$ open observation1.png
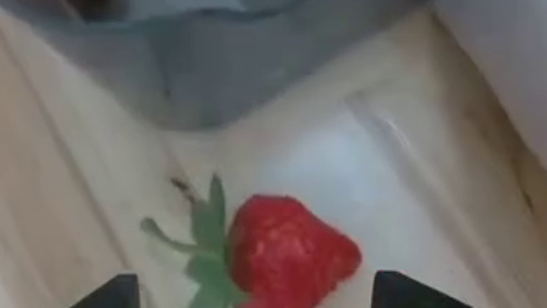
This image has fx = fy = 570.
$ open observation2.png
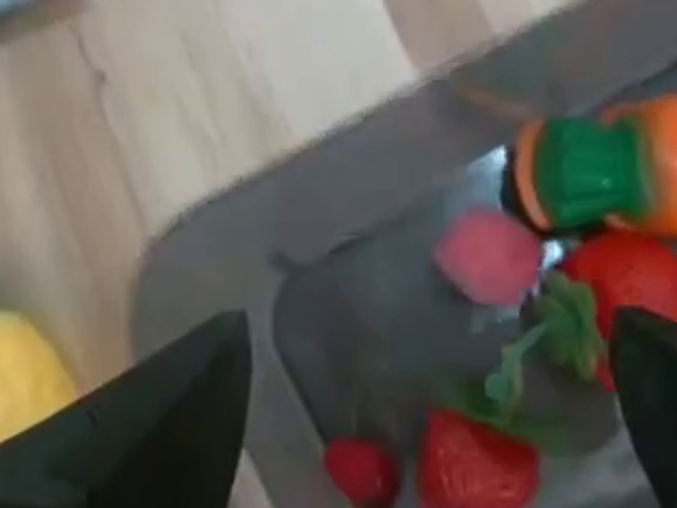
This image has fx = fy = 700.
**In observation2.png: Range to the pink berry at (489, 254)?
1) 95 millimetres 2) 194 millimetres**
2

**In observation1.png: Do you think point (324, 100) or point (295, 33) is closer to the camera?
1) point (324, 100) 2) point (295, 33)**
2

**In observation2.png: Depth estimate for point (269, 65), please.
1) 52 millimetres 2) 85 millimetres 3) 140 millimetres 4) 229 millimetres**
4

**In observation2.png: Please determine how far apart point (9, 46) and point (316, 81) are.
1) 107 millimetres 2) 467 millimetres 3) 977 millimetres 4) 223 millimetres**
1

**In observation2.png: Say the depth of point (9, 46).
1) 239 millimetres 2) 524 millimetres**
1

